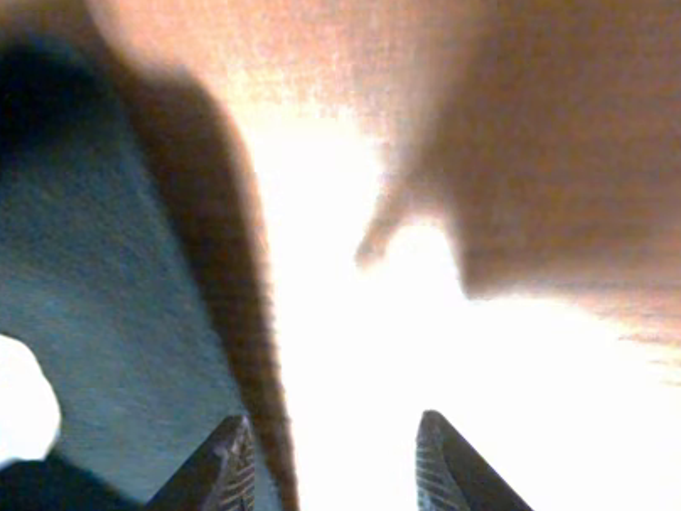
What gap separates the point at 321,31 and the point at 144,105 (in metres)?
0.044

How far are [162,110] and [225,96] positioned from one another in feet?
0.052

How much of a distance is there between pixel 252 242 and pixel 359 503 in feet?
0.241

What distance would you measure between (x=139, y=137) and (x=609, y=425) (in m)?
0.120

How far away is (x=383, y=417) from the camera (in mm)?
130

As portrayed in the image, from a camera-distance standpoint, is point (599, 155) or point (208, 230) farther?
point (208, 230)

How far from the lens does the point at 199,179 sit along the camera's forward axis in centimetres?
12.3

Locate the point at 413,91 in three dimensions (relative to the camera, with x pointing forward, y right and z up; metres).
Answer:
(0.104, 0.014, 0.031)

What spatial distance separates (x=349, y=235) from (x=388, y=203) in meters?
0.011

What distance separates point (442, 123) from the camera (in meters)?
0.104

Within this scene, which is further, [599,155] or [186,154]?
[186,154]

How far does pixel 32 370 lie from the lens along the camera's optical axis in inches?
5.93

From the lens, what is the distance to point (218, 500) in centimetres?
6.9

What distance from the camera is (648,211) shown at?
0.099m

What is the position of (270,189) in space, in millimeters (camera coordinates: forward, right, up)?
(119, -15, 14)

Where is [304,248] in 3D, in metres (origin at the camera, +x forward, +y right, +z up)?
(0.121, -0.008, 0.002)

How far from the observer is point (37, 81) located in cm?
12.4

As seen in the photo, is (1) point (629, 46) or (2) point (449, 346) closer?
(1) point (629, 46)

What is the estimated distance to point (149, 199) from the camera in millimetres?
128

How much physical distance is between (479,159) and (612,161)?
2.3 cm

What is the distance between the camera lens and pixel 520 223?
0.349 ft
